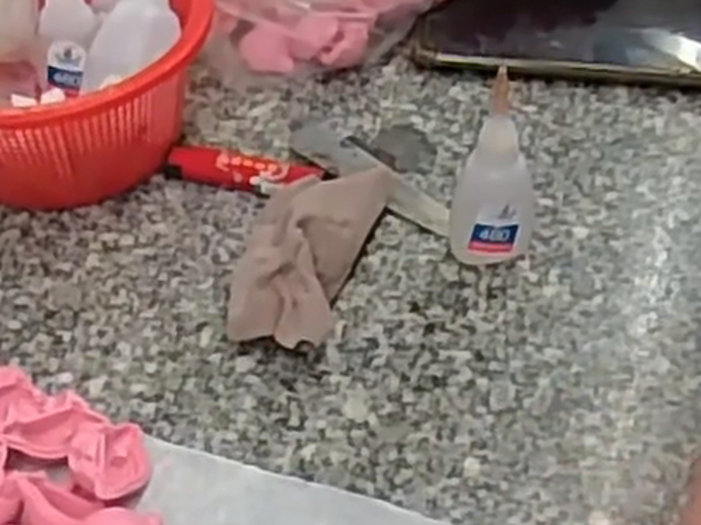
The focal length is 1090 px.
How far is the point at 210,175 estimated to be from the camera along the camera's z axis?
50.5cm

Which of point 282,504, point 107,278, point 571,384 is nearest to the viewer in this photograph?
point 282,504

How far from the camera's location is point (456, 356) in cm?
43.2

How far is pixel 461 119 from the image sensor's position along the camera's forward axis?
1.772ft

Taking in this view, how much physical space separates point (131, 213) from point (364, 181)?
0.352ft

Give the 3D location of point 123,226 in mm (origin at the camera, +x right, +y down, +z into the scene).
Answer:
(-101, -16, 489)

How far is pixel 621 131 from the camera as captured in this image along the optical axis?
53.4 cm

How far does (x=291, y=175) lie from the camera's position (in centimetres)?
49.8

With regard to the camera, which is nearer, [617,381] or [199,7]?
[617,381]

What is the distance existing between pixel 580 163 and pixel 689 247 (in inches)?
2.78

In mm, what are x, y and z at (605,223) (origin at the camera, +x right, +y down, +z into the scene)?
(113, -17, 486)

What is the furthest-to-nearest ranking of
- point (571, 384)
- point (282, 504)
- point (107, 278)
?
point (107, 278) > point (571, 384) > point (282, 504)

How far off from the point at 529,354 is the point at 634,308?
0.170ft

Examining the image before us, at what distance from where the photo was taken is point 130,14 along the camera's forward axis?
499 mm

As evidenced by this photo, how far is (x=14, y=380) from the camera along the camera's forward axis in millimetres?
411

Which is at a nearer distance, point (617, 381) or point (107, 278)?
point (617, 381)

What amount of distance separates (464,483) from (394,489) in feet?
0.084

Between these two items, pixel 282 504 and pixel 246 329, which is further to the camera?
pixel 246 329

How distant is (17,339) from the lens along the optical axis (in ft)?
1.452

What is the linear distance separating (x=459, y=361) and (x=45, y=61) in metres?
0.247

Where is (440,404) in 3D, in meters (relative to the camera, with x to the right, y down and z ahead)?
(0.034, 0.054, 0.415)

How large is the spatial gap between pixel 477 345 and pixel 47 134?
19.4cm

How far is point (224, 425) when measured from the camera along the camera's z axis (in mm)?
409
